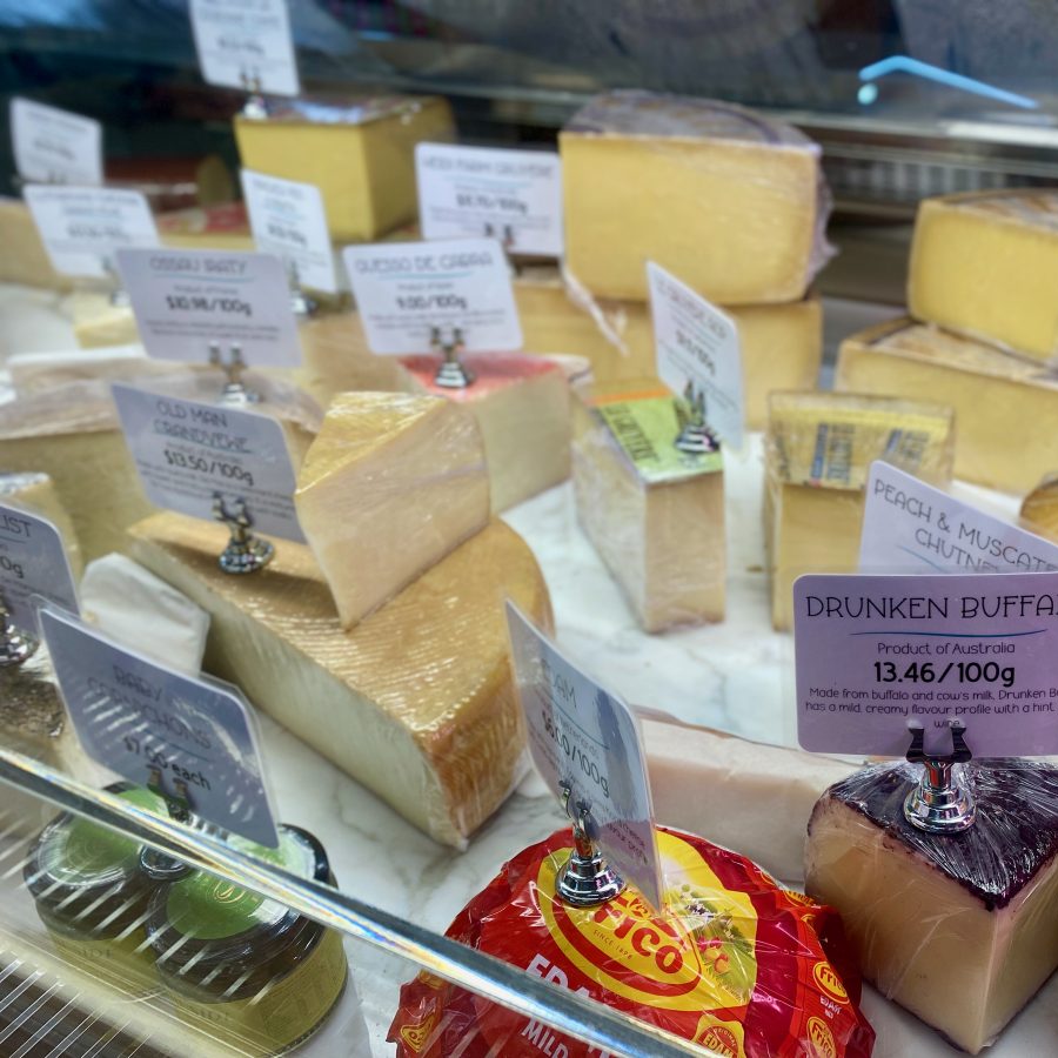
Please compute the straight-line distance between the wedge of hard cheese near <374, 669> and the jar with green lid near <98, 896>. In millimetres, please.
139
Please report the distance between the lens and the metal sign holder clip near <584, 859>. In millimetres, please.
538
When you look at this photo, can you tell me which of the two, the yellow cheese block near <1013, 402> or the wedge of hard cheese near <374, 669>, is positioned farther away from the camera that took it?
yellow cheese block
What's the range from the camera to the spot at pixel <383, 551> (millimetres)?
666
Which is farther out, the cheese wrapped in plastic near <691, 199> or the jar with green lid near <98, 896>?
cheese wrapped in plastic
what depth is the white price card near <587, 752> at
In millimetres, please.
517
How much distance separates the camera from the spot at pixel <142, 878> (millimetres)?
533
